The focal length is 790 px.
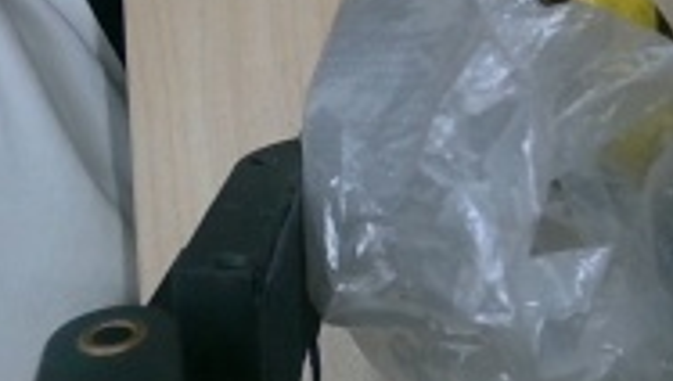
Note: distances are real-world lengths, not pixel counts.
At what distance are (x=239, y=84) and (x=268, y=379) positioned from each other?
10.8 cm

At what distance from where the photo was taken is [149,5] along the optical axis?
192 mm

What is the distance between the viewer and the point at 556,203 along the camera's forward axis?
7.3cm

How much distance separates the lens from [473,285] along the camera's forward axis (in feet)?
0.24

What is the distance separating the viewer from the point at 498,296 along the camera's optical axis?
0.07 metres

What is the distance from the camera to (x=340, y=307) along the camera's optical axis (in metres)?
0.08

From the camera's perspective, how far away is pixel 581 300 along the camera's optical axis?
71 mm

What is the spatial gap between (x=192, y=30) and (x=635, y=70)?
13.0cm

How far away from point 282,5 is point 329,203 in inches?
4.32

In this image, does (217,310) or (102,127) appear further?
(102,127)

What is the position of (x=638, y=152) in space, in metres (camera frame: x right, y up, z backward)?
(0.030, 0.004, -0.075)

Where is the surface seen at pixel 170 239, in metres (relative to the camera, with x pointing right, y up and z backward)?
(-0.033, -0.010, -0.162)

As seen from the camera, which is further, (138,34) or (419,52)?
(138,34)

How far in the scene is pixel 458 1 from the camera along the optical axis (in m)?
0.08

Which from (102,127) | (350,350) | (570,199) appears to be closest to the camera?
(570,199)

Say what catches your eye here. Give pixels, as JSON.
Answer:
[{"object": "clear plastic bag", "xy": [534, 239]}]

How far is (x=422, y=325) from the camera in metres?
0.08

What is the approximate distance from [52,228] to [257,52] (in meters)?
0.06
